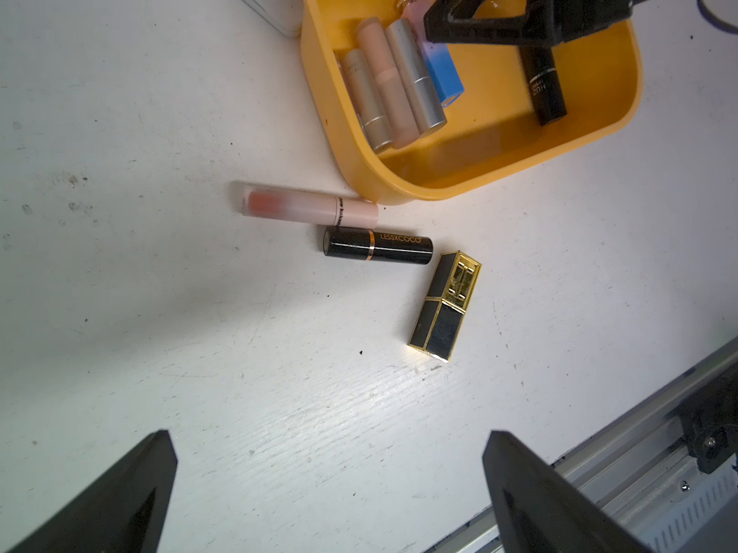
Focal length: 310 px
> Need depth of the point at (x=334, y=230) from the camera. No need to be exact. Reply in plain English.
The point at (x=334, y=230) sits 21 centimetres from the camera.
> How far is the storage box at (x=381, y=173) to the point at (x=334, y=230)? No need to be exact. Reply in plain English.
A string stretched from the storage box at (x=381, y=173) to the point at (x=334, y=230) would measure 5 centimetres.
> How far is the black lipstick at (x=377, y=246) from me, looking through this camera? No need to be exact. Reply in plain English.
The black lipstick at (x=377, y=246) is at a depth of 21 centimetres.
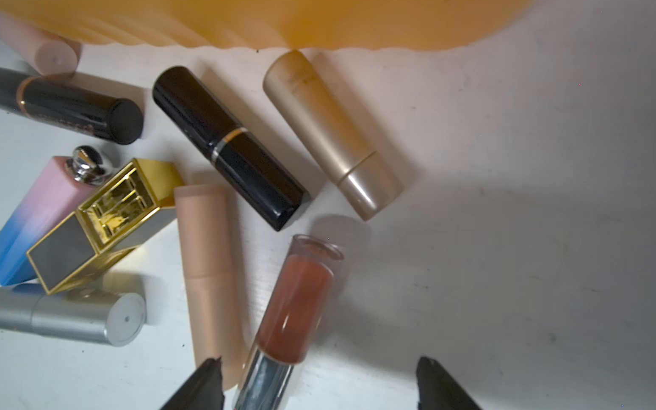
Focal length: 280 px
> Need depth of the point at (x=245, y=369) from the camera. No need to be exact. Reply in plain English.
The point at (x=245, y=369) sits 12 centimetres from the camera.
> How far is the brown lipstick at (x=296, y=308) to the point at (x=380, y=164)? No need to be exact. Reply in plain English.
A string stretched from the brown lipstick at (x=296, y=308) to the point at (x=380, y=164) would measure 6 centimetres.
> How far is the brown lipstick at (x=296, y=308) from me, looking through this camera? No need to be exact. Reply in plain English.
The brown lipstick at (x=296, y=308) is at a depth of 11 centimetres.
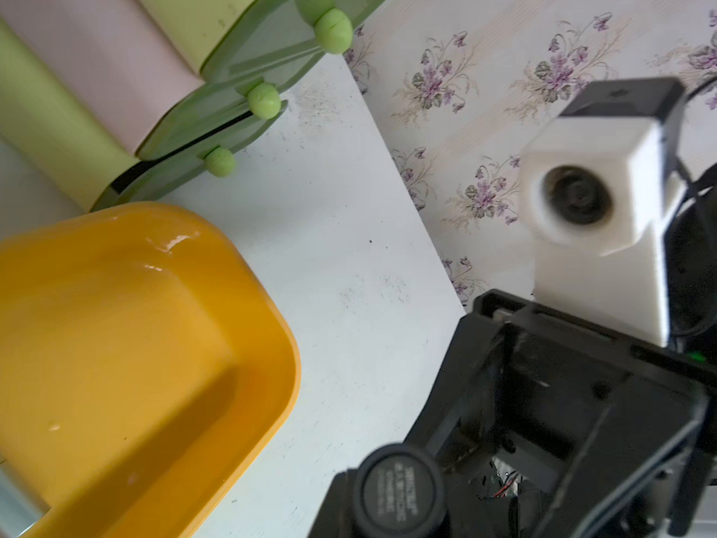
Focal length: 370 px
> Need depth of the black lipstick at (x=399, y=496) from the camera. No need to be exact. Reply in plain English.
The black lipstick at (x=399, y=496) sits 7 centimetres from the camera.
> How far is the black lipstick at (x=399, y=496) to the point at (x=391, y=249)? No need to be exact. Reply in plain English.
A string stretched from the black lipstick at (x=399, y=496) to the point at (x=391, y=249) would measure 50 centimetres.
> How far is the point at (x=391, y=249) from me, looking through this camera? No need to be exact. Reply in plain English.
The point at (x=391, y=249) is at a depth of 57 centimetres.
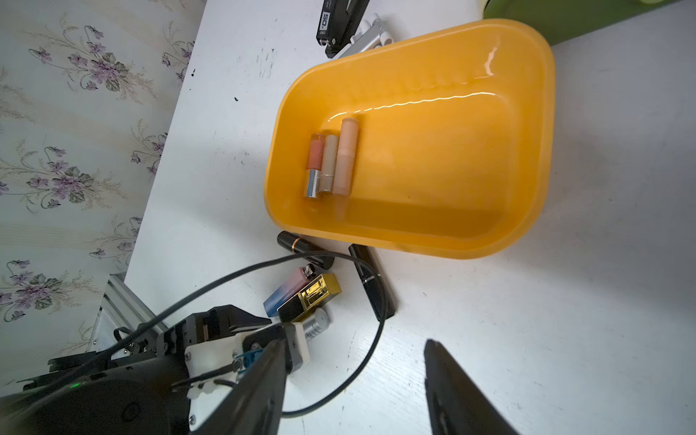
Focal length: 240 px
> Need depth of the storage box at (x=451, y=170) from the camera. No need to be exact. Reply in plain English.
The storage box at (x=451, y=170) sits 23 centimetres from the camera.
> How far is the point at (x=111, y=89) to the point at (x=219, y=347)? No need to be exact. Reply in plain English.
A string stretched from the point at (x=111, y=89) to the point at (x=219, y=347) would measure 63 centimetres.
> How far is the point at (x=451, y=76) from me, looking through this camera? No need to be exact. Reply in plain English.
The point at (x=451, y=76) is at a depth of 22 centimetres.
